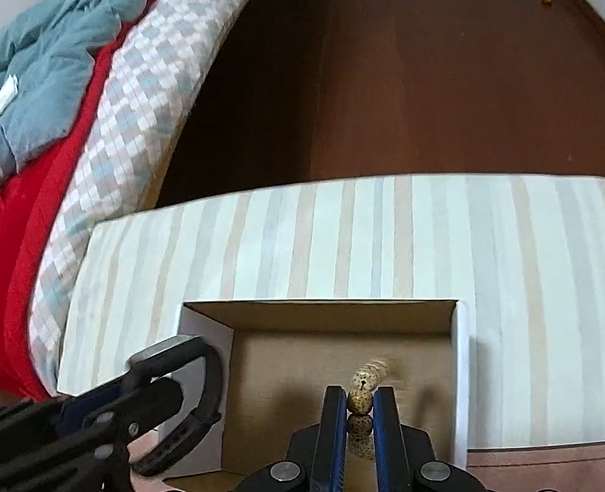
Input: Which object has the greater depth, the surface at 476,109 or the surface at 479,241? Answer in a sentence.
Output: Given the surface at 476,109 and the surface at 479,241, the farther one from the lens is the surface at 476,109.
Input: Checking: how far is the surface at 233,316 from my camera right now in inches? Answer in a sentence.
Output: From where the picture was taken, the surface at 233,316 is about 10 inches away.
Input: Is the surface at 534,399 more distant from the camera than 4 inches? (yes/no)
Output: Yes.
